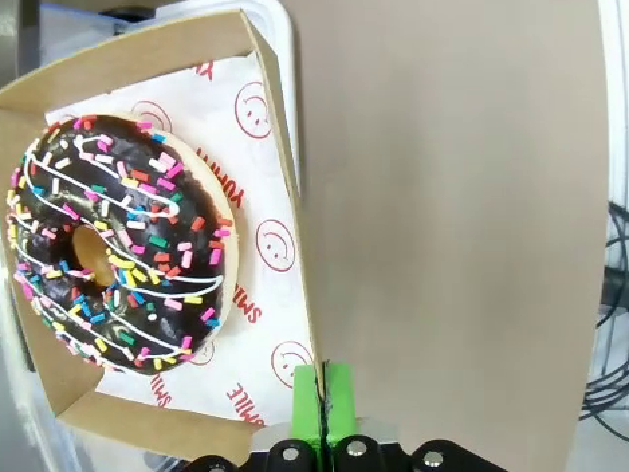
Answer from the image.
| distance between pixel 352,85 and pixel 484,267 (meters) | 0.184 |
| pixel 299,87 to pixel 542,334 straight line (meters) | 0.293 |
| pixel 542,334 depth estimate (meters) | 0.375 |
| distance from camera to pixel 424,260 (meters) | 0.395 |
